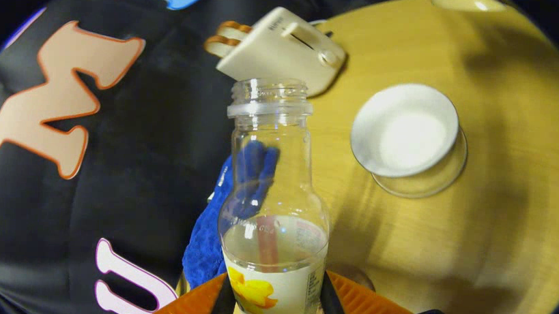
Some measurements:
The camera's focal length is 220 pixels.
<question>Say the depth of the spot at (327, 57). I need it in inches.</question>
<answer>11</answer>
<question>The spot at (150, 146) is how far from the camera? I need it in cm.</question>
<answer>40</answer>
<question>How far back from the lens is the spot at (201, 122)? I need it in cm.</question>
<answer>46</answer>
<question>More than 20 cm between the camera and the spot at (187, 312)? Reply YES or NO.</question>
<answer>NO</answer>
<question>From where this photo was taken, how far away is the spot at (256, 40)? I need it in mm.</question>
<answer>254</answer>
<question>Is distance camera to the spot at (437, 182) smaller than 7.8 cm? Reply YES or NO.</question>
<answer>NO</answer>
